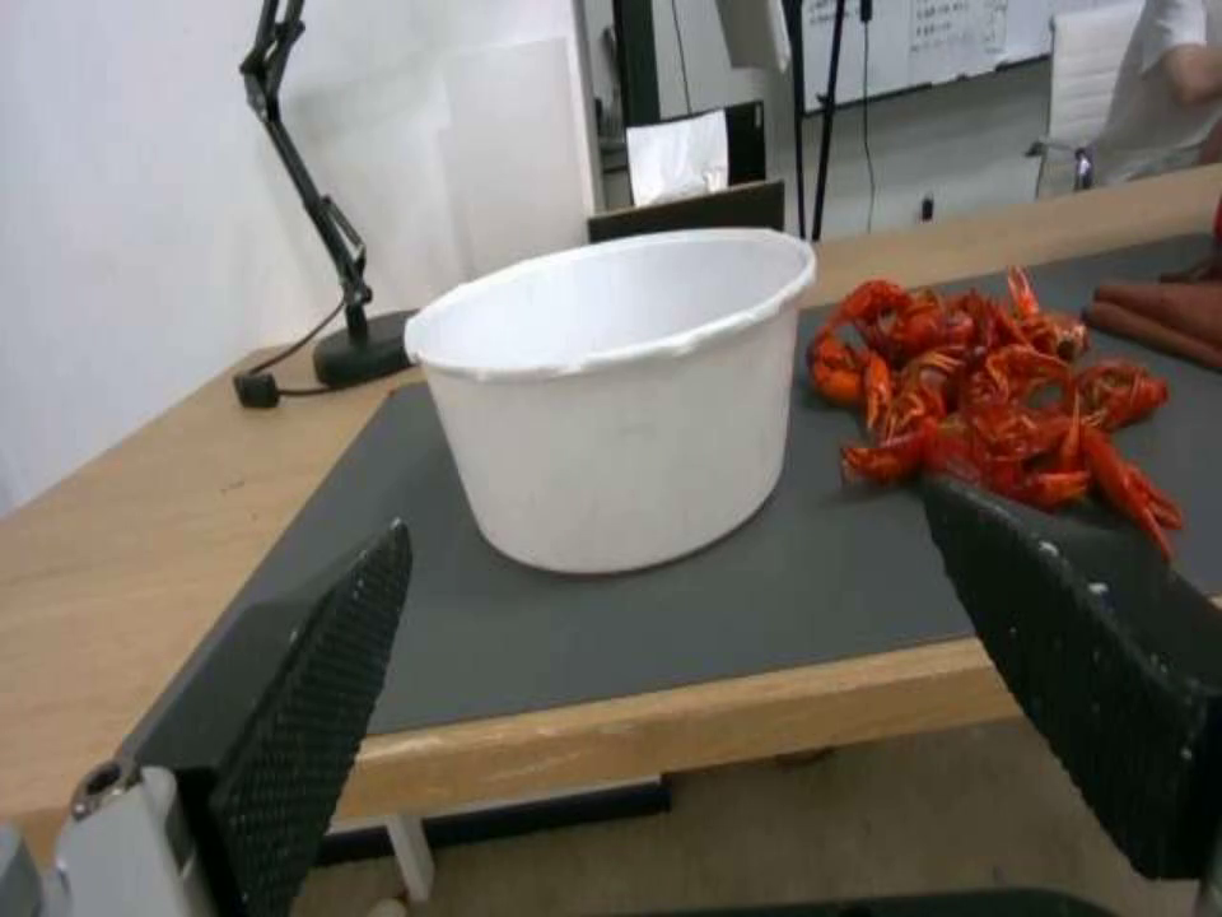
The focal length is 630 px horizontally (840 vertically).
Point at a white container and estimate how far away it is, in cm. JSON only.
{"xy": [609, 380], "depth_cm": 27.9}
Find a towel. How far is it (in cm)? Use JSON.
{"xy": [1169, 316], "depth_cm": 42.1}
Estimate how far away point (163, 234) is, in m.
0.848
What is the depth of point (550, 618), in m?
0.299
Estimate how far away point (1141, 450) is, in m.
0.340
